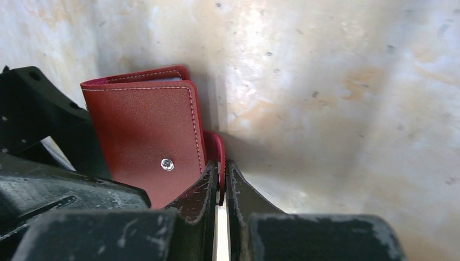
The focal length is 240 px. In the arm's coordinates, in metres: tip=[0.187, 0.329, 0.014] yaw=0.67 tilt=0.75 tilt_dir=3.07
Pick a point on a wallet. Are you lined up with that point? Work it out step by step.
Wallet: pixel (158, 148)
Going straight down, the gripper lands at: (227, 162)
Offset right in the image ~ -0.034 m
Offset up in the image ~ 0.010 m
Image right, in the arm's axes = (cos(yaw), sin(yaw)) = (cos(0.67), sin(0.67)) = (0.784, 0.621)
Image up, in the arm's axes = (-sin(yaw), cos(yaw)) = (-0.621, 0.784)
Move = offset right * image right + offset up * image up = -0.034 * (0.784, 0.621) + 0.010 * (-0.621, 0.784) = (-0.033, -0.013) m
Goal = tip + move = (0.187, 0.329) + (-0.033, -0.013) = (0.154, 0.316) m
Length of the move = sqrt((-0.033)**2 + (-0.013)**2) = 0.035 m
Lined up (within 0.02 m)? 0.035 >= 0.02, so no
